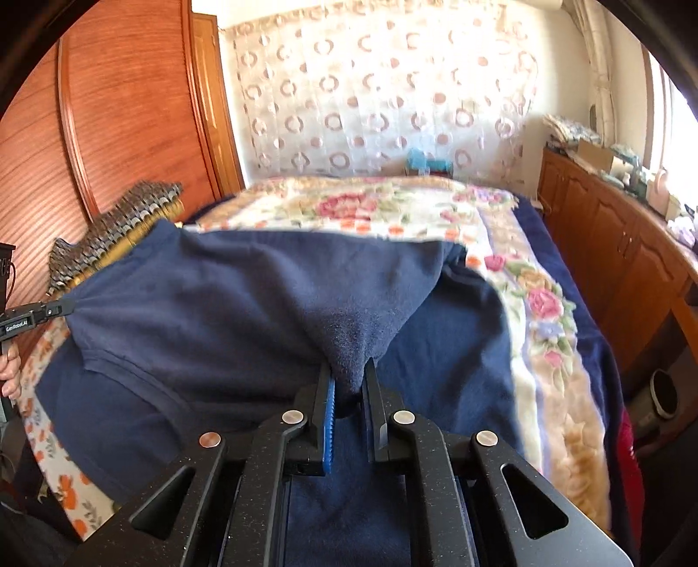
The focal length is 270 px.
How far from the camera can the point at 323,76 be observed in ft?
4.773

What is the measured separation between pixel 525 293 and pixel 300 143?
194.1cm

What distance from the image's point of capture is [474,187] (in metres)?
1.152

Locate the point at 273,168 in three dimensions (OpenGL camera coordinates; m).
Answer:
(-0.634, 1.110, -2.061)

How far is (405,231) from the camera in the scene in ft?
2.820

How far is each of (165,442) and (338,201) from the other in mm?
1103

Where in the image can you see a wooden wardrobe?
(109, 130)

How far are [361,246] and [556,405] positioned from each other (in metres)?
0.476

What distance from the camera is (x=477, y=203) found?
101.3 cm

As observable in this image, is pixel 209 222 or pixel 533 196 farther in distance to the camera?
pixel 533 196

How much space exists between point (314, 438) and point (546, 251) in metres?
0.976

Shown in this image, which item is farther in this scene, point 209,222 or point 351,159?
point 351,159

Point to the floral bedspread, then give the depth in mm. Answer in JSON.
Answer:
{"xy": [537, 296], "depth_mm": 583}

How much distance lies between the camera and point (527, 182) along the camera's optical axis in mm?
1549

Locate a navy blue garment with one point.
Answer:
(262, 296)

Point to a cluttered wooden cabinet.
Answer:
(611, 244)

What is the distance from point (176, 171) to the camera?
94.1 centimetres

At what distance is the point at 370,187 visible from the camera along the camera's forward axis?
1.193 meters

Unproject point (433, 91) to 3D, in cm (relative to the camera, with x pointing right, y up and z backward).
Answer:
(59.3, 141.2, -137.3)

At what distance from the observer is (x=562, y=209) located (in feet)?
4.035

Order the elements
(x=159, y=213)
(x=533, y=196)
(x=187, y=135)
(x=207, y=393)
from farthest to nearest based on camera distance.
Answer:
(x=533, y=196)
(x=187, y=135)
(x=159, y=213)
(x=207, y=393)
